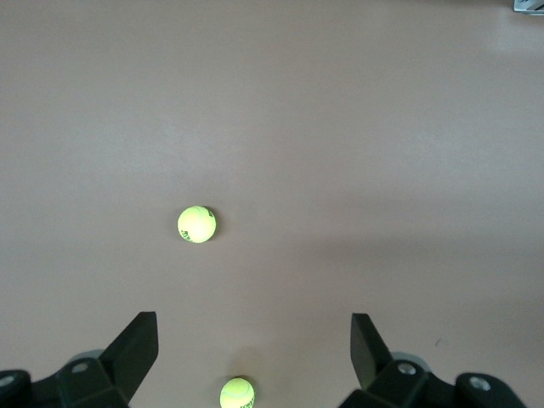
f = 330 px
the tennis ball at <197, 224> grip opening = 0.067 metres
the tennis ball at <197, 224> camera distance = 0.593 metres
